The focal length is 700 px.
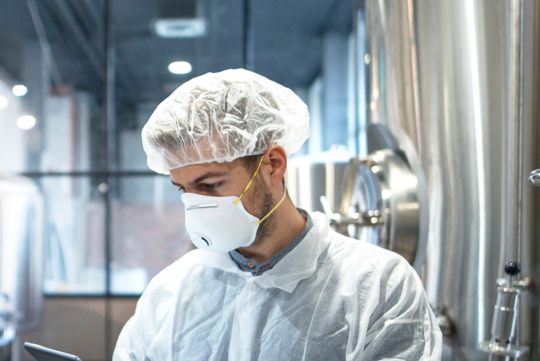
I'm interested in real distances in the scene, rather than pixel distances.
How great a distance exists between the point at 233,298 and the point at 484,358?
573 mm

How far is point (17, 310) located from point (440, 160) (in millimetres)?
3688

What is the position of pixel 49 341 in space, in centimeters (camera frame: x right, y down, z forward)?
(-195, 143, 595)

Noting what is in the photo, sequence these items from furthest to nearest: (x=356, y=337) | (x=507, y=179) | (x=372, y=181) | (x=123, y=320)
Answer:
(x=123, y=320) > (x=372, y=181) > (x=507, y=179) > (x=356, y=337)

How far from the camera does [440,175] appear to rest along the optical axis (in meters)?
1.59

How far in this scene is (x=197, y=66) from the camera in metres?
6.91

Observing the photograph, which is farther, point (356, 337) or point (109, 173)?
point (109, 173)

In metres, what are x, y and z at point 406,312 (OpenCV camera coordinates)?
(0.19, 0.20, 1.09)

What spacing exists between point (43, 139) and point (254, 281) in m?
5.77

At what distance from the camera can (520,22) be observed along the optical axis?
1.40 meters

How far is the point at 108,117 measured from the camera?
20.7 feet

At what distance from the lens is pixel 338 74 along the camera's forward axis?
6826 mm

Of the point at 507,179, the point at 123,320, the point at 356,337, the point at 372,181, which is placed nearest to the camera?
the point at 356,337

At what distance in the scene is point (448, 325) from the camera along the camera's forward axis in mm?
1541

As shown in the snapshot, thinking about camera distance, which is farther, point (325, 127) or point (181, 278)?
point (325, 127)

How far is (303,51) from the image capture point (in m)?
6.85

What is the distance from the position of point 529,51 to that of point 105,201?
5.30 meters

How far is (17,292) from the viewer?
4.53m

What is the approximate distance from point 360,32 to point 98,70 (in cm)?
378

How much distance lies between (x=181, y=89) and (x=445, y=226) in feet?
2.24

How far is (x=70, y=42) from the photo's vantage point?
6888 millimetres

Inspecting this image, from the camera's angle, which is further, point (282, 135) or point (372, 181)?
point (372, 181)

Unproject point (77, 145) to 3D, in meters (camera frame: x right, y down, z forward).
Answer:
(-1.83, -0.34, 6.57)
